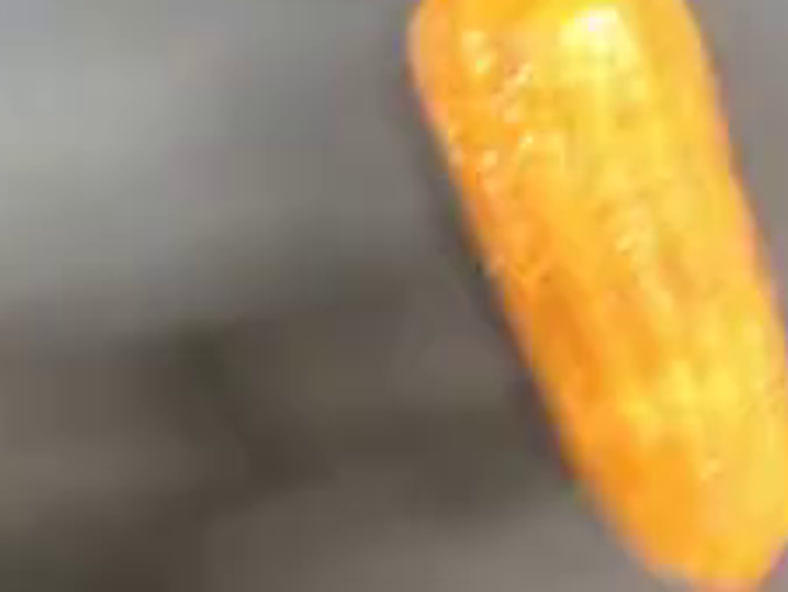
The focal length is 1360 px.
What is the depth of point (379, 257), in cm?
27.0
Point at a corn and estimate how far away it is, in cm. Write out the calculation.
Location: (558, 64)
Opposite edges: (502, 300), (747, 205)
Apparent span = √((747 − 502)² + (300 − 205)²) = 263 px
Actual span ≈ 4.5 cm
Depth = focal length × actual span ÷ apparent span = 1360 × 4.5 ÷ 263 = 23.3 cm
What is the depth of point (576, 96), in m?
0.21
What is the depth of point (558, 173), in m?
0.22
